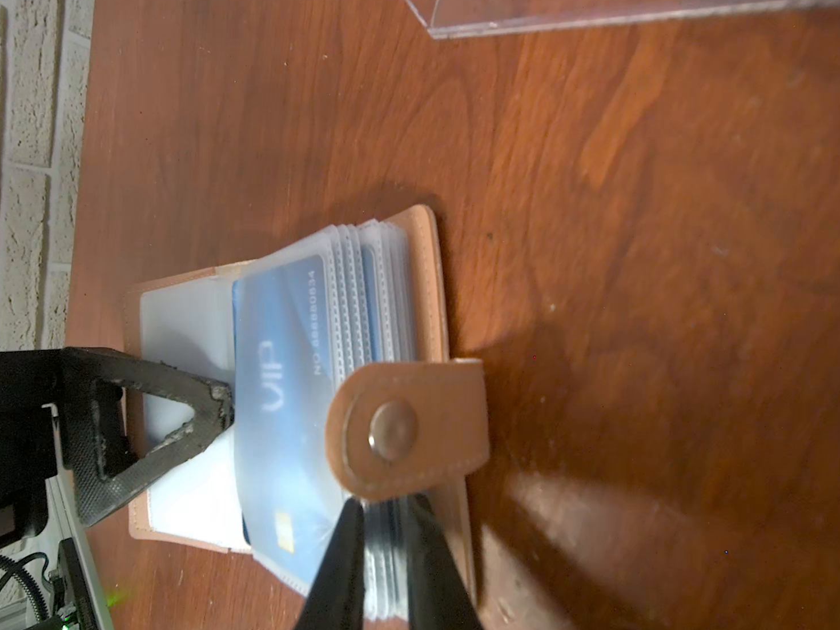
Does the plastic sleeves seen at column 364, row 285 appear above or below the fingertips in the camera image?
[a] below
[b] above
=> b
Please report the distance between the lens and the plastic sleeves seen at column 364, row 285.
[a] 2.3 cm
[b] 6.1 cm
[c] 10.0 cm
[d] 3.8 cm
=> c
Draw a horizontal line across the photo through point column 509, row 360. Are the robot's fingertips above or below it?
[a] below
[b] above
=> a
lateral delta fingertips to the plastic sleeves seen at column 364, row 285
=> 0.7 cm to the left
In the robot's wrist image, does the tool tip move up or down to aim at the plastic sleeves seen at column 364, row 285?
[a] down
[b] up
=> b
